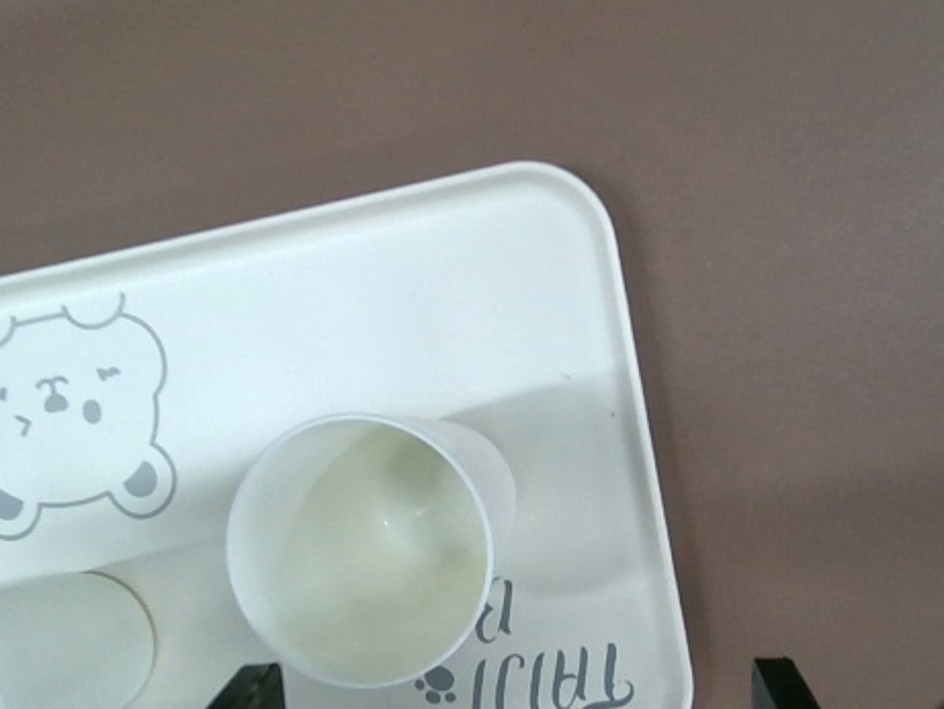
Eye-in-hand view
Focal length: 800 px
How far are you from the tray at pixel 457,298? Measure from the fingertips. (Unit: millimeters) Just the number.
161

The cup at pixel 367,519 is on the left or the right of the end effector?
left

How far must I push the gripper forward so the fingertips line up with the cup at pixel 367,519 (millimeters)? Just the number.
133

